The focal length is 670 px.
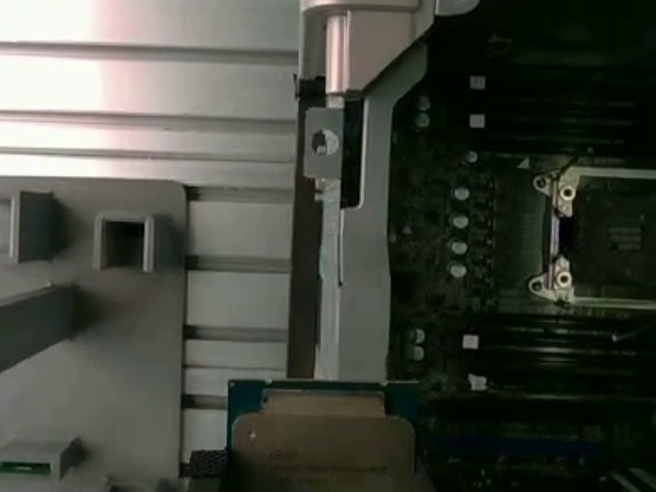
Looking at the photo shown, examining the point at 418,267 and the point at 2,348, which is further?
the point at 418,267

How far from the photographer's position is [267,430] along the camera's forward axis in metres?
0.15

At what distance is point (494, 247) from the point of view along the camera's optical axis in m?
0.36

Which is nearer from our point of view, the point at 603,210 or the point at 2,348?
the point at 2,348

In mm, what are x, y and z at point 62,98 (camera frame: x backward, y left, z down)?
(-372, 153, -85)

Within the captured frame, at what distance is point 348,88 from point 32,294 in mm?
204

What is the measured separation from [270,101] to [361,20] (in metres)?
0.17

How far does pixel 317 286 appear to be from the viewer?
365mm

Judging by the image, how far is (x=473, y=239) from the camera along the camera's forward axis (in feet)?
1.20

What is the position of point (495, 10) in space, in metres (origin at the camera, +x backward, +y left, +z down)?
(-0.254, -0.064, -0.090)

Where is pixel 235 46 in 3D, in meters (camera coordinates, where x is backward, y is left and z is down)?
(-0.377, 0.053, -0.115)

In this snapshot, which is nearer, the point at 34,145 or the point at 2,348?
the point at 2,348

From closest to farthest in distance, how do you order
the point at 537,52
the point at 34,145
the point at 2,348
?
the point at 2,348
the point at 537,52
the point at 34,145

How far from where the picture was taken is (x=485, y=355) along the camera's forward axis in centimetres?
36.8

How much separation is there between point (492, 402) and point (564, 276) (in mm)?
78

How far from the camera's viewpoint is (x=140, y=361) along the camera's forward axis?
0.37 metres

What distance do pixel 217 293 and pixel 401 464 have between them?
0.790 ft

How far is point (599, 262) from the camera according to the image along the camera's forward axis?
370mm

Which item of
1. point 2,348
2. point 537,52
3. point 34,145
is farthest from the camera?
point 34,145

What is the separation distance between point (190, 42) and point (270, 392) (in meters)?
0.27

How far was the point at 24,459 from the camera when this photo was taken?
0.35 meters

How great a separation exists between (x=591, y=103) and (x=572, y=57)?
0.03 m

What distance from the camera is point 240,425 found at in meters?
0.15
